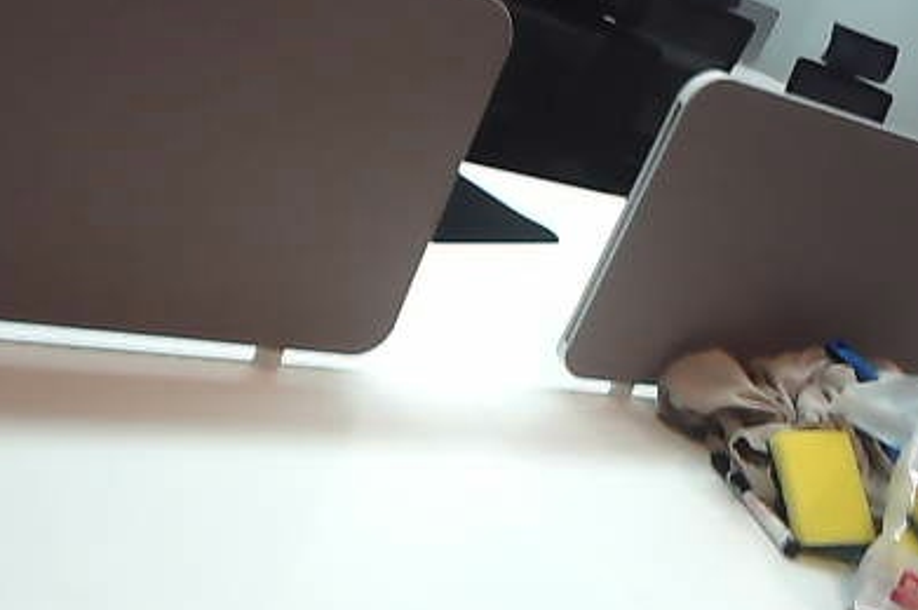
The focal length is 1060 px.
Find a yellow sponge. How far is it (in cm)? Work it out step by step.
Location: (815, 465)
Opposite edges: (805, 429), (837, 547)
Span in pixels = sqrt((837 - 805)**2 + (547 - 429)**2) = 122 px
Physical span ~ 10.7 cm
Depth = focal length * physical span / span in pixels = 1060 * 10.7 / 122 = 93.0 cm
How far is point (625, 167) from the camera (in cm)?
288.8
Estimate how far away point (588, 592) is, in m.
0.768
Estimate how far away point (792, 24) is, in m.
5.128
